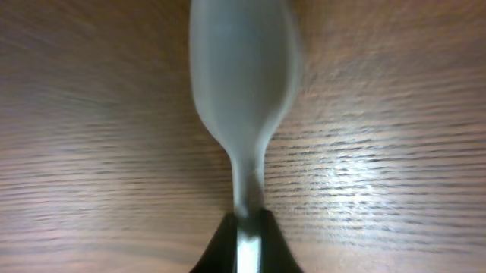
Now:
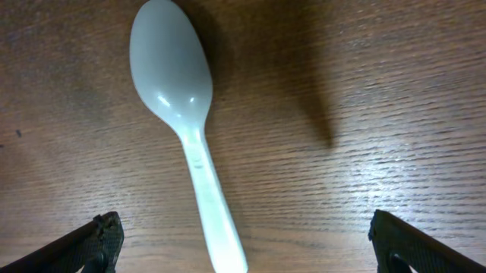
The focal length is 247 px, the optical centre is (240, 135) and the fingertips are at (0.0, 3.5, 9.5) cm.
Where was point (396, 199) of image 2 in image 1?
[385, 207]
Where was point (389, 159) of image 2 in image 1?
[385, 156]
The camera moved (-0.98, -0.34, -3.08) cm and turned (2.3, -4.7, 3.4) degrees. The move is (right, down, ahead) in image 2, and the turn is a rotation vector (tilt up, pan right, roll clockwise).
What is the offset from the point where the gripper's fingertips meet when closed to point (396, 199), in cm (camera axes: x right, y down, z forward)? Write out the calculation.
Same point in image 1: (385, 207)
Lens distortion: small
Corrected for the turn = (385, 207) rotated by (-2.3, 4.7, -3.4) degrees = (420, 212)
Parallax in x = 420 - 396 = 24 px
Pixels from centre = 420 - 240 = 180 px
Depth = (focal length * move right - pixels from centre * move ahead) / parallax = (247 * (-0.98) - 180 * (-3.08)) / 24 = (-242.06 - (-554.4)) / 24 = 312.34 / 24 = 13.0 cm
Right of the camera = (x - centre x) * depth / focal length = (396 - 240) * 13.0 / 247 = 8.2 cm
Down from the camera = (y - centre y) * depth / focal length = (199 - 135) * 13.0 / 247 = 3.4 cm
Offset = (right, down, depth) - fingertips = (8.2, 3.4, 13.0) - (0.0, 3.5, 9.5) = (8.2, -0.1, 3.5) cm
Between the fingers? no
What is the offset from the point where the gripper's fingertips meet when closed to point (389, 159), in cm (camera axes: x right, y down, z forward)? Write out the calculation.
Same point in image 1: (385, 156)
Lens distortion: small
Corrected for the turn = (385, 156) rotated by (-2.3, 4.7, -3.4) degrees = (416, 158)
Parallax in x = 416 - 389 = 27 px
Pixels from centre = 416 - 240 = 176 px
Depth = (focal length * move right - pixels from centre * move ahead) / parallax = (247 * (-0.98) - 176 * (-3.08)) / 27 = (-242.06 - (-542.08)) / 27 = 300.02 / 27 = 11.1 cm
Right of the camera = (x - centre x) * depth / focal length = (389 - 240) * 11.1 / 247 = 6.7 cm
Down from the camera = (y - centre y) * depth / focal length = (159 - 135) * 11.1 / 247 = 1.1 cm
Offset = (right, down, depth) - fingertips = (6.7, 1.1, 11.1) - (0.0, 3.5, 9.5) = (6.7, -2.4, 1.6) cm
Between the fingers? no
